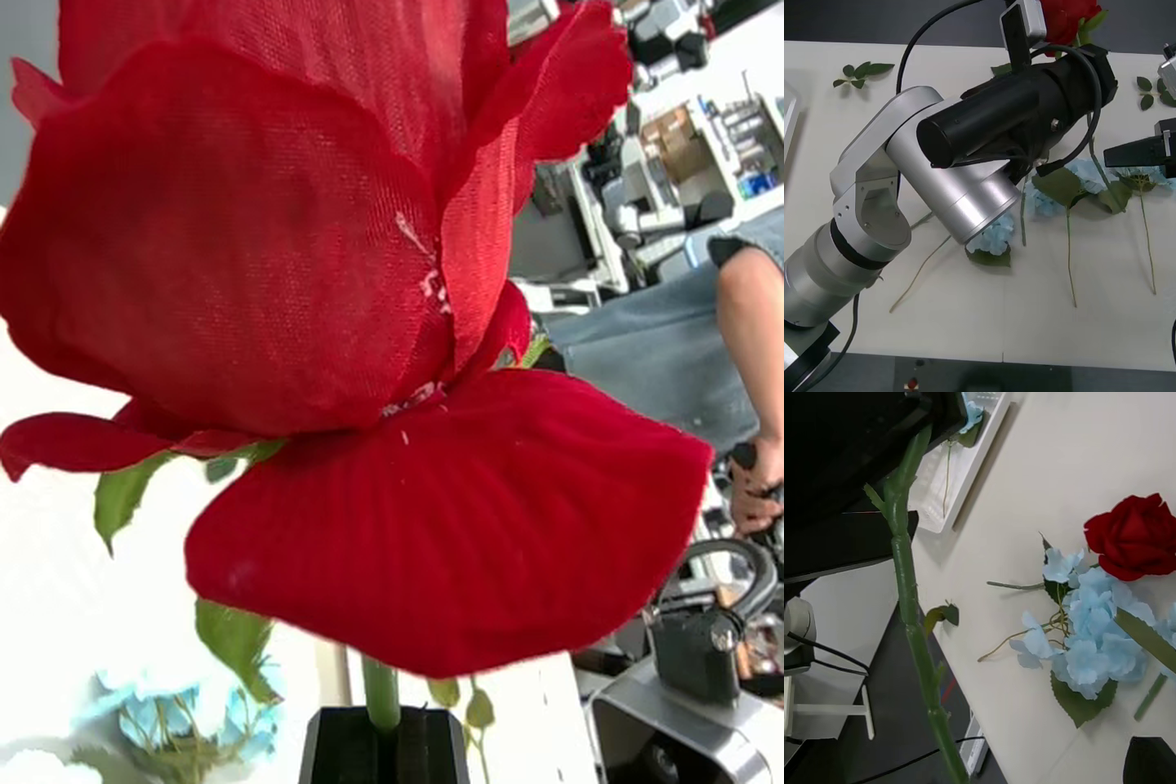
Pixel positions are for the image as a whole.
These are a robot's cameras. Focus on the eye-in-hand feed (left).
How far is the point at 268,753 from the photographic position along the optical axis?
472mm

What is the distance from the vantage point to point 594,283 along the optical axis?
214.0 centimetres

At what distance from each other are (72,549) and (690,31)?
12.133ft

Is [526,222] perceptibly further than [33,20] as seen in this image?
Yes

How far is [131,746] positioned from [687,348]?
106.2 cm

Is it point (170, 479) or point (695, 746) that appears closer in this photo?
point (695, 746)

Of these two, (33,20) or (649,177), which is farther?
(649,177)

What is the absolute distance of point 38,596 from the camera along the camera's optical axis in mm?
379

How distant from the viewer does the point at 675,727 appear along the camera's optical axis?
14.2cm

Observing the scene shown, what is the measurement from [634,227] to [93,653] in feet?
6.912

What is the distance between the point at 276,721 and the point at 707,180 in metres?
6.587

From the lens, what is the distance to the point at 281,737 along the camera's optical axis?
48.6 centimetres

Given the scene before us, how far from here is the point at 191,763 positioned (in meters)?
0.418

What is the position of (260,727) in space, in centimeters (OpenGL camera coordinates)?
(-9.8, -25.1, -46.9)

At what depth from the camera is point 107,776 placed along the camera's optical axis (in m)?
0.372

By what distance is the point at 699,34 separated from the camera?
314.1 centimetres

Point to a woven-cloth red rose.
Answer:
(327, 261)

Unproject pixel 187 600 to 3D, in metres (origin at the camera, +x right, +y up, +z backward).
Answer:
(-0.150, -0.153, -0.463)
